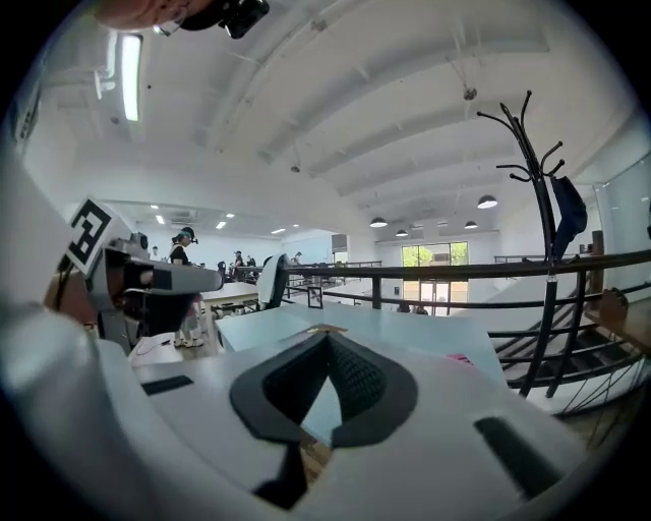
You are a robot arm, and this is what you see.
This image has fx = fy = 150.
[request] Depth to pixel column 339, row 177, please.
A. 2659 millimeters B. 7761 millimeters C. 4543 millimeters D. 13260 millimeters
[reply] C. 4543 millimeters
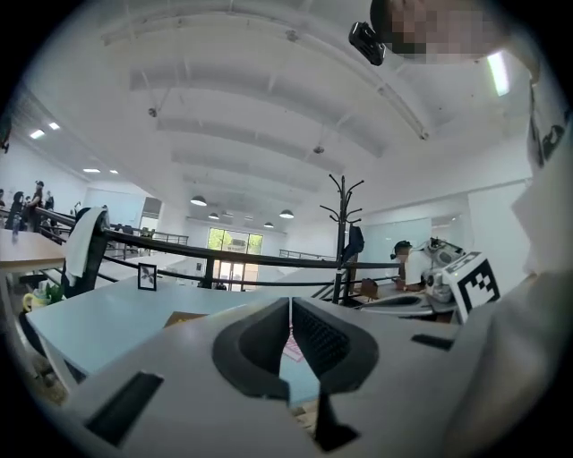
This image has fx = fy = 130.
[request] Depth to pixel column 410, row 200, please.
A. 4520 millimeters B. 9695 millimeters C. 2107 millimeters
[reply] C. 2107 millimeters
